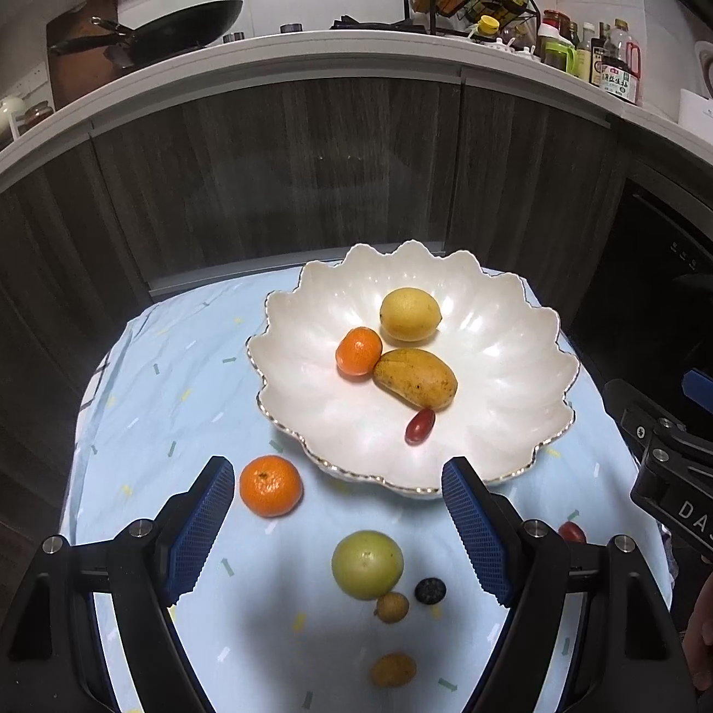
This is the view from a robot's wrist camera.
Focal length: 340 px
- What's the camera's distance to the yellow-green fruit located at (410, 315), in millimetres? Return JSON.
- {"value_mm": 309}
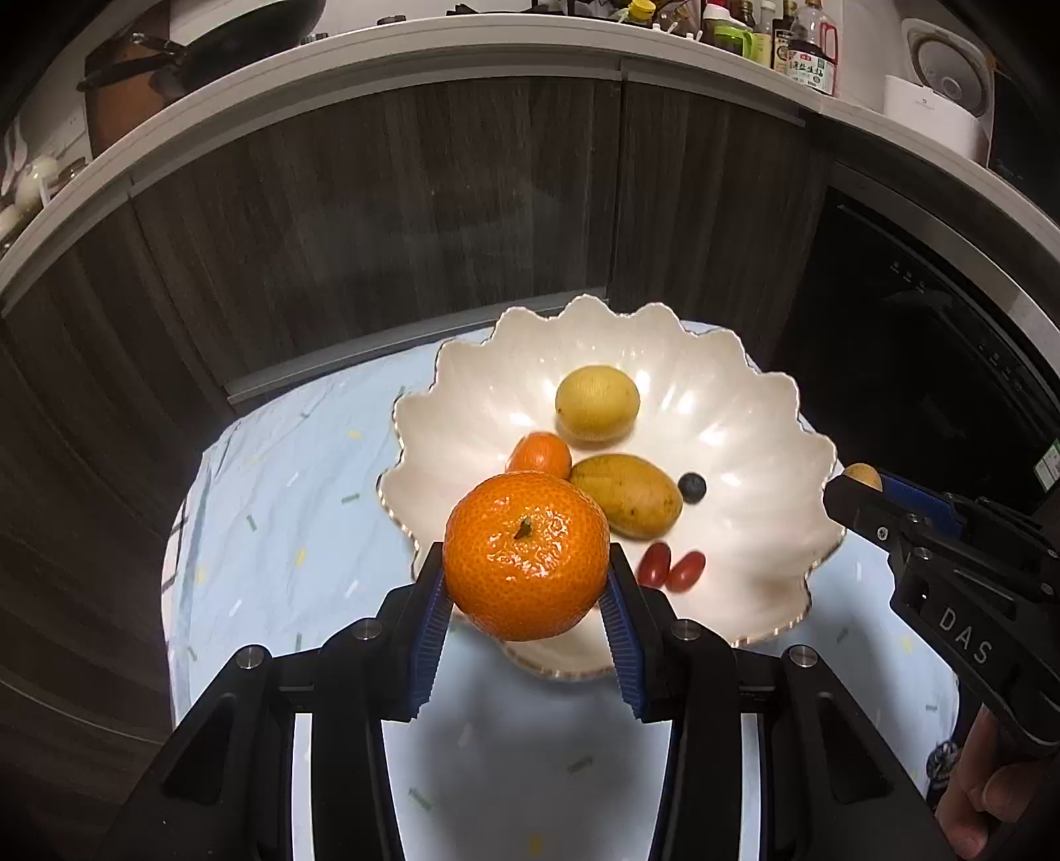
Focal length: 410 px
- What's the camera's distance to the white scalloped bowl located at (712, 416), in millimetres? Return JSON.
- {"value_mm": 301}
